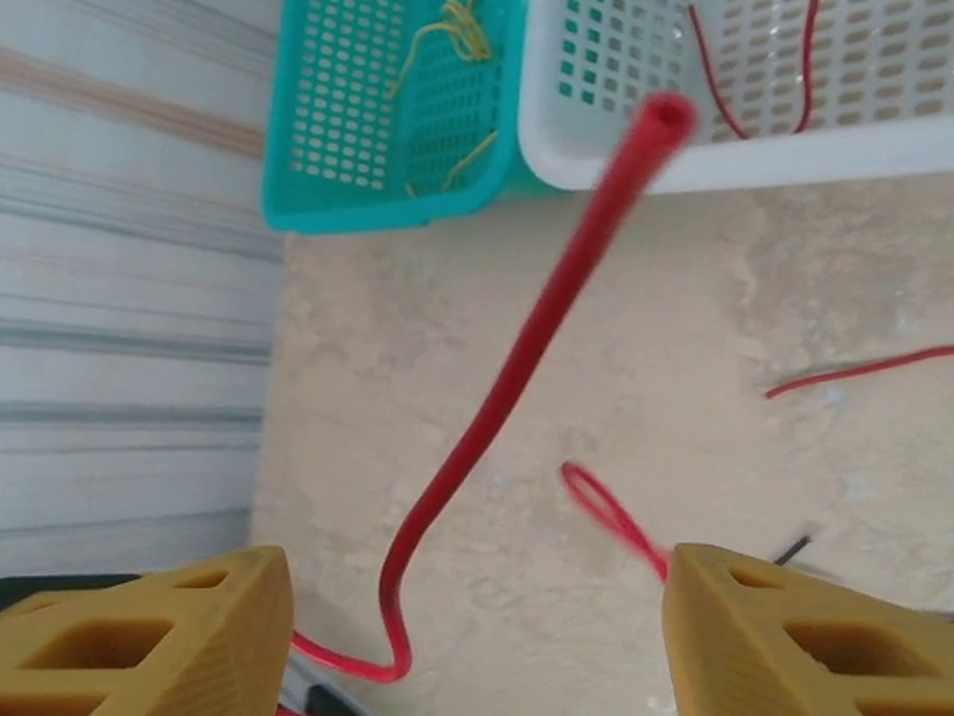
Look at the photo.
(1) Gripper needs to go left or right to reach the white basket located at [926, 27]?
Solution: right
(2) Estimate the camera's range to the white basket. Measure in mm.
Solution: 297
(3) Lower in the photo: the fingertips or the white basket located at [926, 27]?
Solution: the fingertips
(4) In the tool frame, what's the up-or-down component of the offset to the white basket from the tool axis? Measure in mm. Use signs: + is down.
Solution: -56
